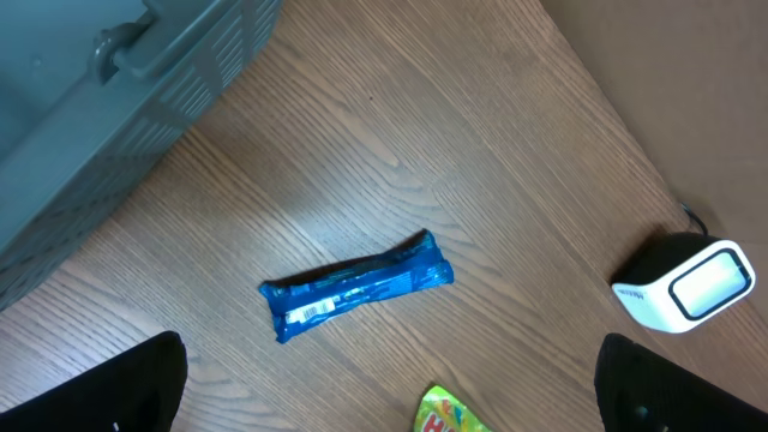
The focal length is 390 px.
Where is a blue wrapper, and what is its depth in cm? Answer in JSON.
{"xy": [412, 269], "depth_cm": 40.2}
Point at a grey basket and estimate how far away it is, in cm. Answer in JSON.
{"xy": [73, 163], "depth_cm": 15.5}
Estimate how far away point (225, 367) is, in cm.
39.3
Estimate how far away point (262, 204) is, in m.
0.39
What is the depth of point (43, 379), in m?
0.35
